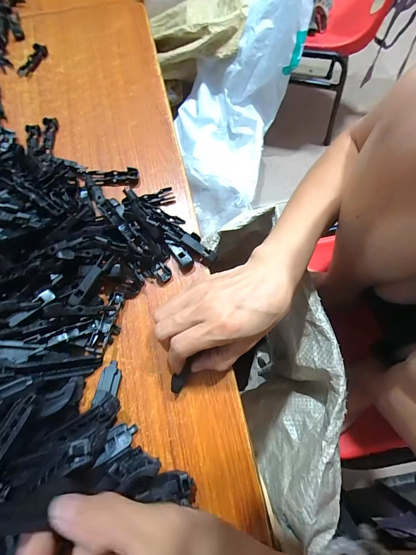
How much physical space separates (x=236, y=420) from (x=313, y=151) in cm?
112.7

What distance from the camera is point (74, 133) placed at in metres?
0.326

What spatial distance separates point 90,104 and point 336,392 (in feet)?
1.388

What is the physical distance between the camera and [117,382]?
0.233 m

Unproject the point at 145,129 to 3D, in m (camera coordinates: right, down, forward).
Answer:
(-0.073, -0.174, 0.324)

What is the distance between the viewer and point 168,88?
1.078 meters

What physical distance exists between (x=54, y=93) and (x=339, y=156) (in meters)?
0.351

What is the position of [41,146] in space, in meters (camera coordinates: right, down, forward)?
(-0.188, -0.148, 0.313)

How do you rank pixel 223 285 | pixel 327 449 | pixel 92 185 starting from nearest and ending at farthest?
pixel 223 285
pixel 327 449
pixel 92 185

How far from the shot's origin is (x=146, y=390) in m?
0.239

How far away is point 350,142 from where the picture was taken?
287mm

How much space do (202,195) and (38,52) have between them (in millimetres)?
603

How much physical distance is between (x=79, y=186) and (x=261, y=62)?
79.7cm

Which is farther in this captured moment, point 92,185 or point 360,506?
point 360,506

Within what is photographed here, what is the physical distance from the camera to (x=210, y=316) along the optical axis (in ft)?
0.644

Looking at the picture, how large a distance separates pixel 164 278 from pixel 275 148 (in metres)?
0.991

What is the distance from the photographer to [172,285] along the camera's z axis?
268 millimetres

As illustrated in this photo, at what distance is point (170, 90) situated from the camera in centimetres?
107.2

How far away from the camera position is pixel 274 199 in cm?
99.5

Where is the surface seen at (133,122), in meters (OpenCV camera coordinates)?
(-0.089, -0.186, 0.330)

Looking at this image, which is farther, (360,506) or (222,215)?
(222,215)

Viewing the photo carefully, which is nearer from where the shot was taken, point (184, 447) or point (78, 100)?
point (184, 447)

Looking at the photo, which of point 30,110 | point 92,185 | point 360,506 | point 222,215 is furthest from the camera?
point 222,215
